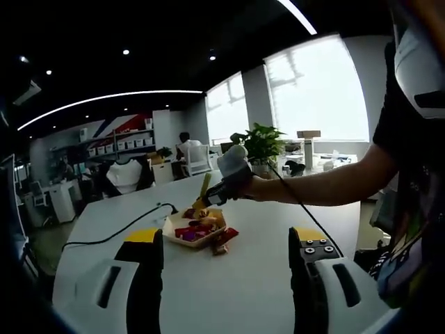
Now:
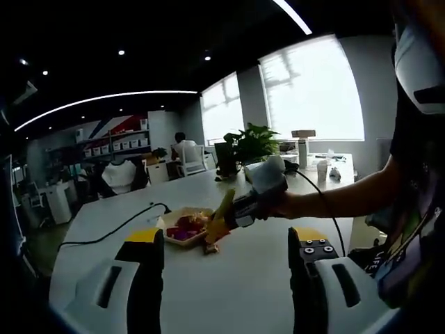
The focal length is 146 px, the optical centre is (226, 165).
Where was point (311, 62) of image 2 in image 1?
[316, 63]
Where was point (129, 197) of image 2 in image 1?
[134, 196]
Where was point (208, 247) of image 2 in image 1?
[217, 248]
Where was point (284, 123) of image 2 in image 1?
[289, 123]
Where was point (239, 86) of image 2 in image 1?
[244, 86]
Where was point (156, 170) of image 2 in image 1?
[161, 170]
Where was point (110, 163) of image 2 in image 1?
[115, 163]
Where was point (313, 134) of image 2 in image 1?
[319, 135]
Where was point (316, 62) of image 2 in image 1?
[321, 63]
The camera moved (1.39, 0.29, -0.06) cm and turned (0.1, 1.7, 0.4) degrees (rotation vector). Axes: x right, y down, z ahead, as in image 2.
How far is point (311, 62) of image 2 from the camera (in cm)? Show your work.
Match in image 1: (316, 63)
Lens distortion: too large to triangulate
Depth by eye ≈ 160.3 cm
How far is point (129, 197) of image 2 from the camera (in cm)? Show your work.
Match in image 1: (134, 196)
Lens distortion: too large to triangulate
Depth by eye ≈ 78.2 cm
